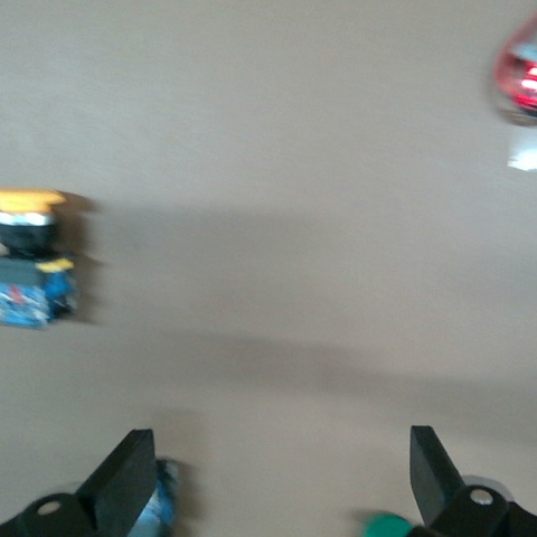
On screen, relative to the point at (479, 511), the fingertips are higher.
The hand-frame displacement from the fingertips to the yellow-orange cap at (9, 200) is 158 mm left, 96 mm up and 82 mm forward.
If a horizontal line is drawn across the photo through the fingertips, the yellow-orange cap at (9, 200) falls above it.
